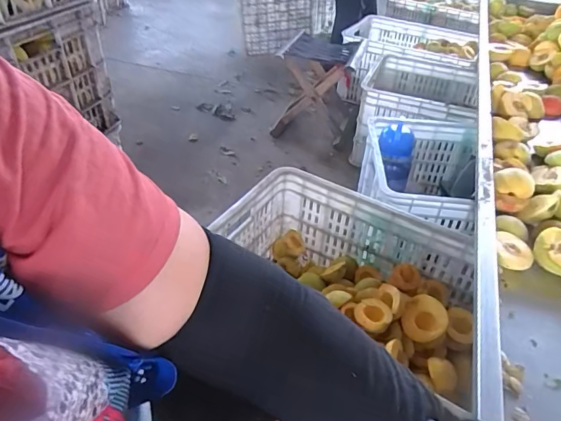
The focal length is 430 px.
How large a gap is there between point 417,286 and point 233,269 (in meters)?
0.65

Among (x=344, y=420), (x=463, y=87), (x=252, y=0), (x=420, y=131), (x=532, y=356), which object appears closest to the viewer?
(x=344, y=420)

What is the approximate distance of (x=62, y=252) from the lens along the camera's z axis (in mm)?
214

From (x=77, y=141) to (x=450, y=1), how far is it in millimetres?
2799

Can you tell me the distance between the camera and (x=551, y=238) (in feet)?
1.86

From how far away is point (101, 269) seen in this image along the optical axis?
0.742 ft

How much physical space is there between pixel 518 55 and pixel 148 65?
1.83 metres

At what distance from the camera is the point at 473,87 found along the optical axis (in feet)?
5.13

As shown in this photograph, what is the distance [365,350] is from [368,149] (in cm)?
90.6

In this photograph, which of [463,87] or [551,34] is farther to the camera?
[463,87]

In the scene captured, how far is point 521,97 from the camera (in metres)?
0.90

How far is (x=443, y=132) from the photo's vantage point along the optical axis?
3.919 feet

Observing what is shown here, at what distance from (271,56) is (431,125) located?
1300mm

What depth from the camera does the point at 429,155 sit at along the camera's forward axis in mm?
1247

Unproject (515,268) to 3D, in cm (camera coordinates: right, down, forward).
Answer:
(30.5, 7.5, 56.1)

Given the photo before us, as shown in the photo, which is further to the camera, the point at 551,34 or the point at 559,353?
the point at 551,34

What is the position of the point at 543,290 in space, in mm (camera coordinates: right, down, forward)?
(340, 103, 560)

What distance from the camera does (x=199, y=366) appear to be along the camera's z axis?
1.048 ft

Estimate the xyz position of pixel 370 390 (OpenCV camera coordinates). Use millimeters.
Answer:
(60, 120, 288)

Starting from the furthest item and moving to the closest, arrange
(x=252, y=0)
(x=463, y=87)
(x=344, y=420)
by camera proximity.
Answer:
(x=252, y=0) → (x=463, y=87) → (x=344, y=420)

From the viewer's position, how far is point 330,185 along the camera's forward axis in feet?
3.00

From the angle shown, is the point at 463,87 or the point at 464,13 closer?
the point at 463,87

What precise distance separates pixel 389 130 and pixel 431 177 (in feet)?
0.85
